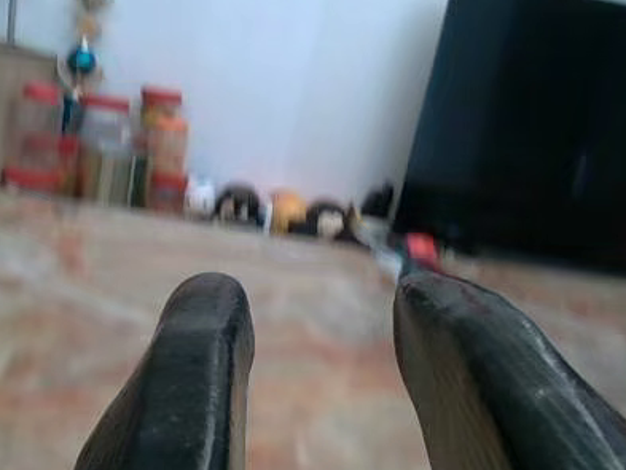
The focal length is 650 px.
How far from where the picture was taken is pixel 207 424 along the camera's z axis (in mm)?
63

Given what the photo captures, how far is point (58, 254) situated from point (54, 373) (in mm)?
244

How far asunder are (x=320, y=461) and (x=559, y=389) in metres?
0.305

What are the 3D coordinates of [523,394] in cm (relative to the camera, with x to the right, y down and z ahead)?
(2.2, 1.7, 6.9)

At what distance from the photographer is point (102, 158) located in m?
1.198

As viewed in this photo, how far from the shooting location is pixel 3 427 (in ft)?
1.046

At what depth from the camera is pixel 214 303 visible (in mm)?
80

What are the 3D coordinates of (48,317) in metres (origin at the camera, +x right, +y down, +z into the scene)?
(-0.196, 0.062, 0.458)

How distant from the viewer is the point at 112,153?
120.6 centimetres

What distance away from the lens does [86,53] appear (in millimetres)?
1427

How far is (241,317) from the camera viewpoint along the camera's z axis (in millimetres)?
80

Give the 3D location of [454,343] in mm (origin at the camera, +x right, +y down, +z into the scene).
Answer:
(16, 12, 74)

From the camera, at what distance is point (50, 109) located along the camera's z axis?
3.774 ft

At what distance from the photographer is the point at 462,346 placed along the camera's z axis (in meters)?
0.073
